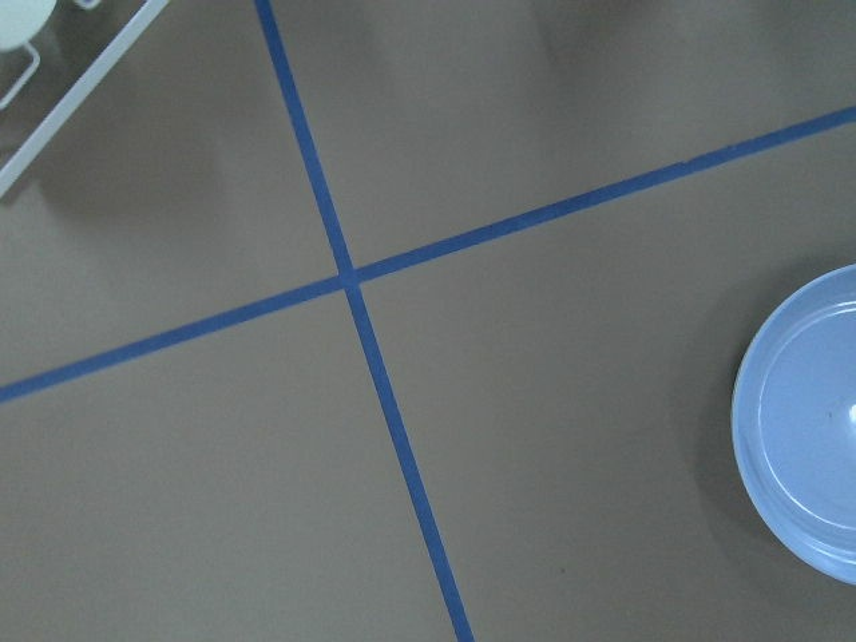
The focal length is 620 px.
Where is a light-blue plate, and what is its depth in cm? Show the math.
Pixel: (795, 391)
Endpoints: (793, 294), (793, 551)
Span in pixels = 551 - 294 = 257 px
Physical span ≈ 15.8 cm
Distance = focal length * physical span / span in pixels = 620 * 15.8 / 257 = 38.1 cm
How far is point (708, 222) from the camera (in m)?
0.410
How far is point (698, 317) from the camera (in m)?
0.407
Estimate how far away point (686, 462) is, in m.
0.404
